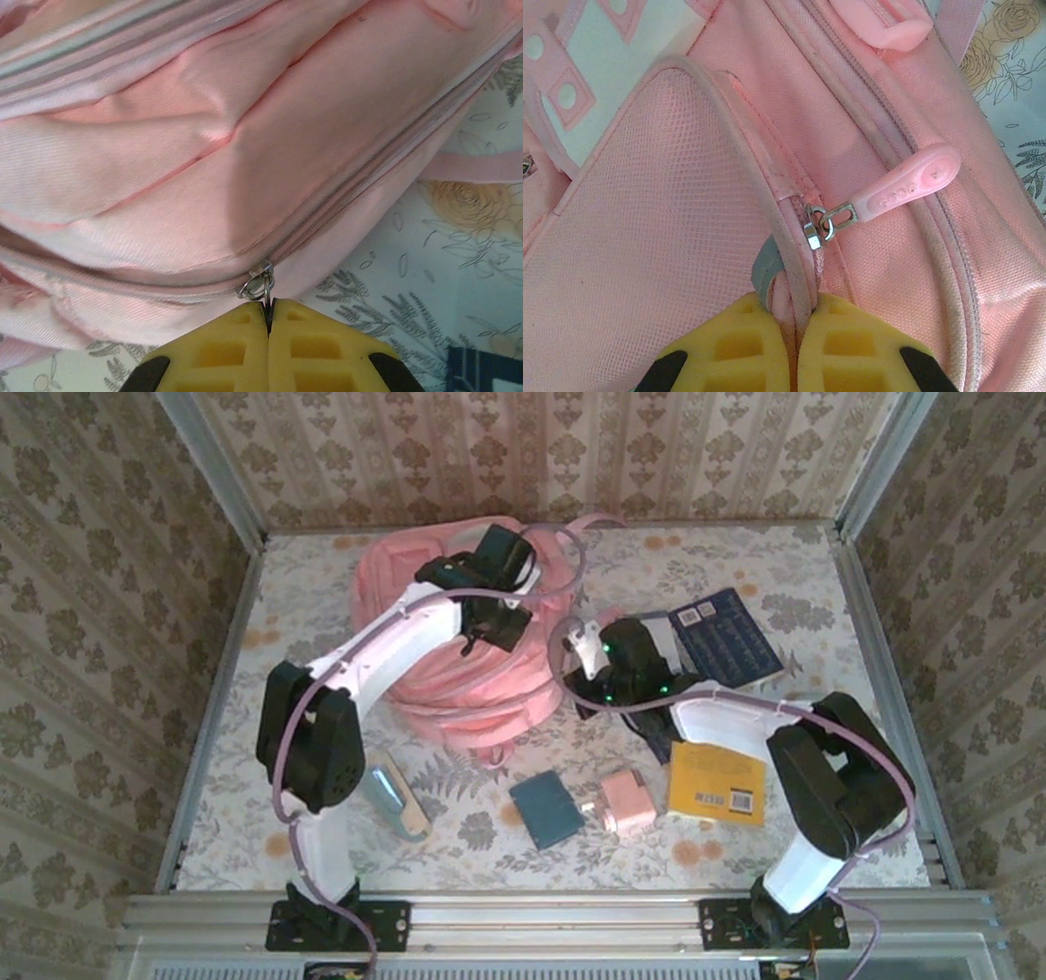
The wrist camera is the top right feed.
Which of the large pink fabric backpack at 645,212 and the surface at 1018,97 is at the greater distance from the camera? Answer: Looks like the surface at 1018,97.
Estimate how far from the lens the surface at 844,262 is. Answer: 9.1 centimeters or so.
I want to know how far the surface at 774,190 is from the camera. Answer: The depth is 8.3 centimeters.
